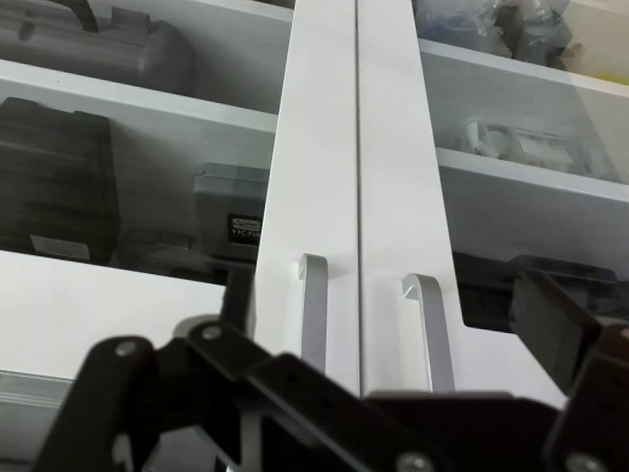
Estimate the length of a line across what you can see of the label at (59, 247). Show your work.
Real span ≈ 5.8 cm
Edges: (33, 243), (88, 252)
Span in the image = √((88 − 33)² + (252 − 243)²) = 56 px
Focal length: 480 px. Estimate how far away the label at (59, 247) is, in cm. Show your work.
Depth = focal length × real span / span in the image = 480 × 5.8 / 56 = 49.7 cm
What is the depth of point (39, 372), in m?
0.225
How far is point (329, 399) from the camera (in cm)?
8.6
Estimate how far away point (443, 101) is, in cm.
64.7
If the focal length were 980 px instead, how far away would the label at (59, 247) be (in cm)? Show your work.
Depth = focal length × real span / span in the image = 980 × 5.8 / 56 = 101.5 cm
